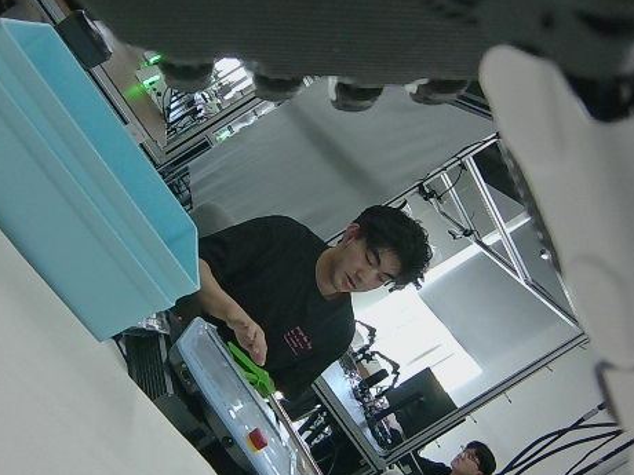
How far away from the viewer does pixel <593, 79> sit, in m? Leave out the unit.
0.073
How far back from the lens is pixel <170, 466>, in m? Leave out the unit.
0.654
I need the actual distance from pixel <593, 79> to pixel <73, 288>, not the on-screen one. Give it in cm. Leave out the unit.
63.7
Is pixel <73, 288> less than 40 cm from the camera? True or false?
False
